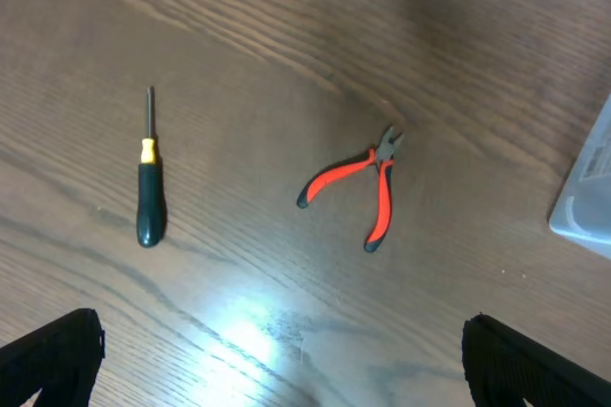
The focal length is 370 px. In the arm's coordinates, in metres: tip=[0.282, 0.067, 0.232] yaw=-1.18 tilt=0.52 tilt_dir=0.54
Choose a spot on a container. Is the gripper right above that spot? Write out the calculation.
Container: pixel (600, 211)
Where the gripper would land: (303, 253)
Offset right in the image ≈ 0.202 m
Offset up in the image ≈ 0.038 m
Image right, in the arm's axes = (cos(yaw), sin(yaw)) = (cos(-1.18), sin(-1.18)) = (0.381, -0.925)
Image up, in the arm's axes = (-sin(yaw), cos(yaw)) = (0.925, 0.381)
Move = offset right · image right + offset up · image up = 0.202 · (0.381, -0.925) + 0.038 · (0.925, 0.381) = (0.112, -0.172) m
Goal = tip + move = (0.282, 0.067) + (0.112, -0.172) = (0.394, -0.105) m
Distance to move = √(0.112² + (-0.172)²) = 0.205 m
Lined up (within 0.02 m)? 0.205 ≥ 0.02, so no
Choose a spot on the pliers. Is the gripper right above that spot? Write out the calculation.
Pliers: pixel (378, 155)
Where the gripper would land: (303, 253)
Offset right in the image ≈ 0.067 m
Offset up in the image ≈ 0.088 m
Image right, in the arm's axes = (cos(yaw), sin(yaw)) = (cos(-1.18), sin(-1.18)) = (0.381, -0.925)
Image up, in the arm's axes = (-sin(yaw), cos(yaw)) = (0.925, 0.381)
Move = offset right · image right + offset up · image up = 0.067 · (0.381, -0.925) + 0.088 · (0.925, 0.381) = (0.107, -0.028) m
Goal = tip + move = (0.282, 0.067) + (0.107, -0.028) = (0.389, 0.039) m
Distance to move = √(0.107² + (-0.028)²) = 0.111 m
Lined up (within 0.02 m)? 0.111 ≥ 0.02, so no
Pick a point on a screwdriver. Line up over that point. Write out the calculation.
Screwdriver: pixel (151, 201)
Where the gripper would land: (303, 253)
Offset right in the image ≈ -0.137 m
Offset up in the image ≈ 0.046 m
Image right, in the arm's axes = (cos(yaw), sin(yaw)) = (cos(-1.18), sin(-1.18)) = (0.381, -0.925)
Image up, in the arm's axes = (-sin(yaw), cos(yaw)) = (0.925, 0.381)
Move = offset right · image right + offset up · image up = -0.137 · (0.381, -0.925) + 0.046 · (0.925, 0.381) = (-0.010, 0.144) m
Goal = tip + move = (0.282, 0.067) + (-0.010, 0.144) = (0.272, 0.211) m
Distance to move = √((-0.010)² + 0.144²) = 0.144 m
Lined up before the move (within 0.02 m)? 0.144 ≥ 0.02, so no
